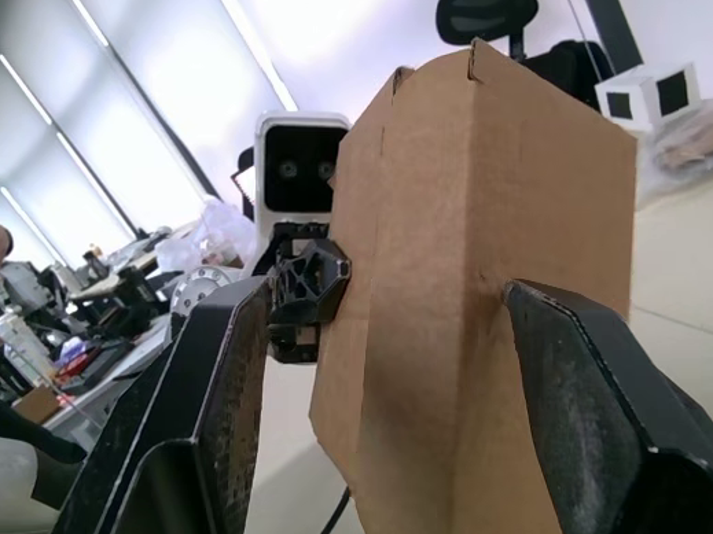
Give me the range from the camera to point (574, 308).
About 0.076 metres.
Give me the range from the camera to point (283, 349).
About 0.225 metres.
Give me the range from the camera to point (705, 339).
About 0.378 metres.
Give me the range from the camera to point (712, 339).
About 0.375 metres.
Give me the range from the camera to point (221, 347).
About 0.068 metres.
